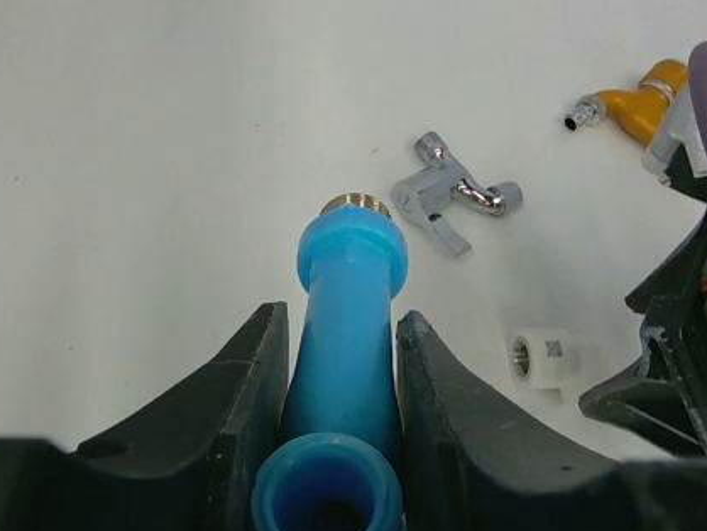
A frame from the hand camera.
[request] Tell me if the point at (x=191, y=322) is nearer to the camera than 20 in. (Y/N)
[reply] Y
[request] The point at (x=438, y=379) closer than the point at (x=540, y=46)? (Y/N)
[reply] Y
[request] I'd like to know which is nearer the camera: the point at (x=602, y=53) or the point at (x=550, y=268).
[reply] the point at (x=550, y=268)
[request] What's the depth of the point at (x=416, y=109) in this frame? (in inches)
[reply] roughly 20.0 in
[request] What depth does the camera see the point at (x=574, y=288) at? (in inches)
[reply] roughly 18.2 in
[request] how far away is the point at (x=438, y=379) from the point at (x=540, y=46)
(in inches)
[reply] roughly 20.4 in
[request] Measure the point at (x=574, y=288) to the point at (x=191, y=322), straight line. (in inches)
[reply] roughly 10.2 in
